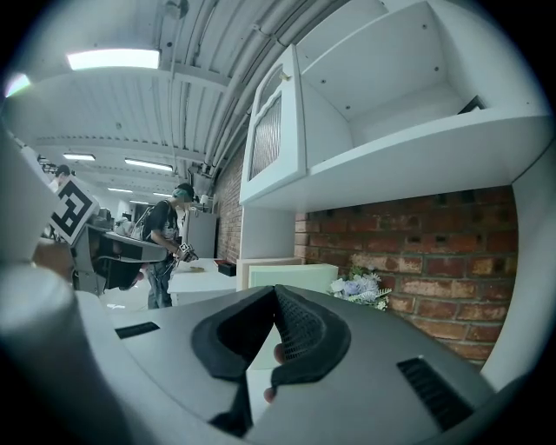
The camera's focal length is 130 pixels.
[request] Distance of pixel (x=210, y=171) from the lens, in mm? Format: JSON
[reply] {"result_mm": 2670}
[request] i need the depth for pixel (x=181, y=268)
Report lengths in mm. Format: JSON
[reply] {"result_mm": 1188}
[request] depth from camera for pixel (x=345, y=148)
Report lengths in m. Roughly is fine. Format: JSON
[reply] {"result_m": 0.32}
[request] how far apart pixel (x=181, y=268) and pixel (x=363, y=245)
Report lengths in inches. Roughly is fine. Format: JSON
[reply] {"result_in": 63}
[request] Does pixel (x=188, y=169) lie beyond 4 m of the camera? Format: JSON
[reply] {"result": false}
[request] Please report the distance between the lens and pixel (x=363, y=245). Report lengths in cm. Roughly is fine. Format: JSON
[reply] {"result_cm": 38}
